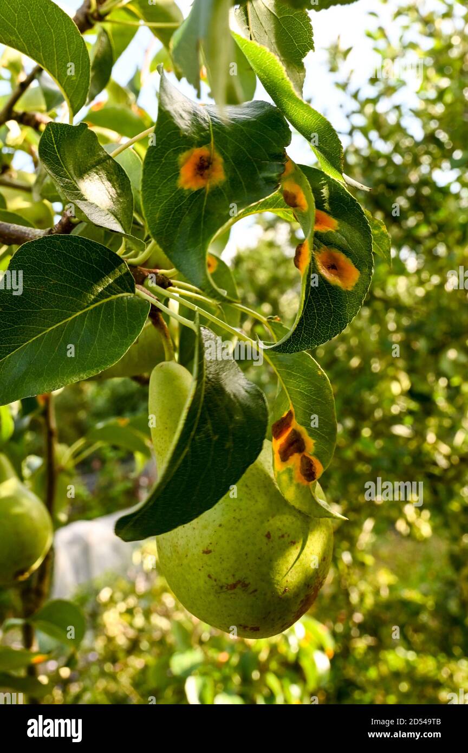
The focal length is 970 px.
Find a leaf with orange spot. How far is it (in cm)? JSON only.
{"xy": [208, 175], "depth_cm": 31.8}
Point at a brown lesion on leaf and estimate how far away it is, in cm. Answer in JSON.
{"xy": [294, 449], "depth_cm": 38.2}
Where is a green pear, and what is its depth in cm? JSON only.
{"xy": [238, 538], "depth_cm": 37.0}
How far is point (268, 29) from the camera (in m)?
0.342
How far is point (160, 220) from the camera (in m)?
0.315
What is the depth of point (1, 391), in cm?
35.3
